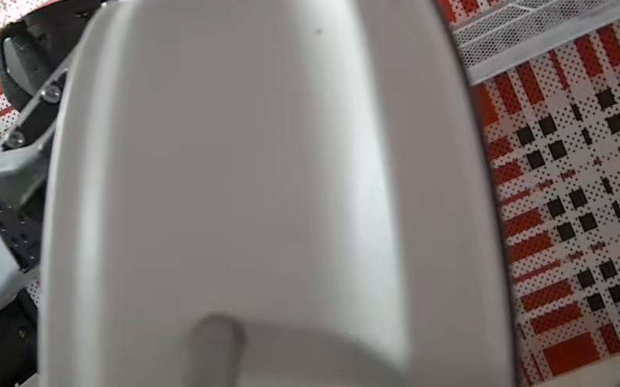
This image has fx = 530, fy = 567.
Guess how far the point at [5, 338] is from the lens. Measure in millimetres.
Its depth is about 490 millimetres.
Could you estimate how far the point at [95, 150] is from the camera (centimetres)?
Around 6.3 centimetres.
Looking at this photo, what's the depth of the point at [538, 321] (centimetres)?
Approximately 80.6 centimetres.
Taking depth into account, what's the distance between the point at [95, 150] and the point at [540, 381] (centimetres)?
It's about 87.0 centimetres.
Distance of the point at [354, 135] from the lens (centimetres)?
About 6.3 centimetres.
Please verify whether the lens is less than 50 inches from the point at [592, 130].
Yes.
